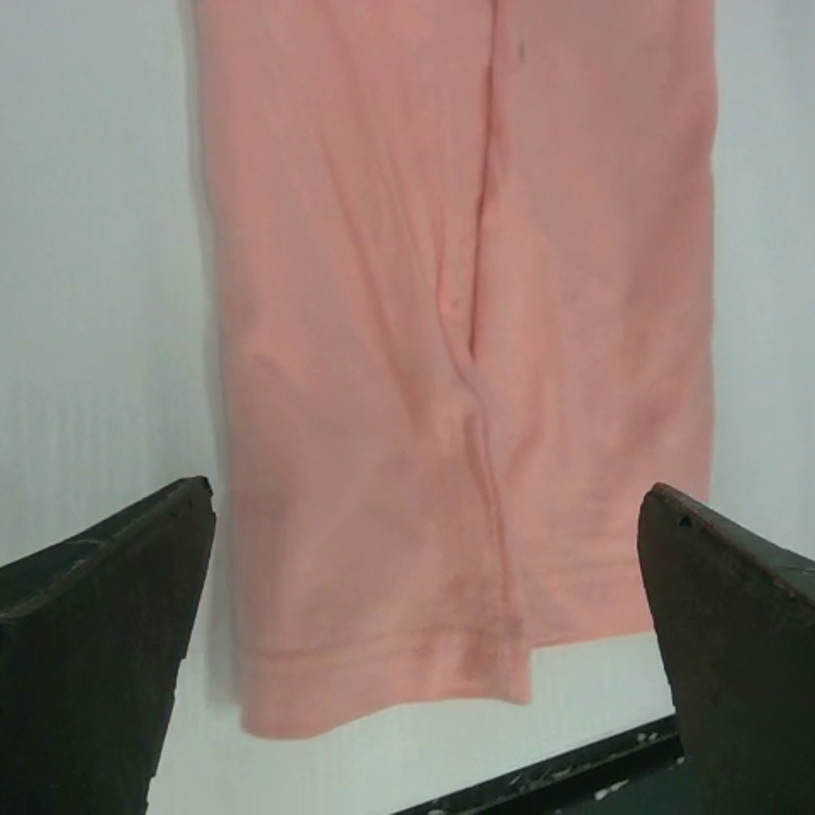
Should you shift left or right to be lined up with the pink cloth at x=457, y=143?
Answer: From what I can see, right.
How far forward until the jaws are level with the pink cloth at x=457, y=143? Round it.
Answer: That'd be 17 centimetres.
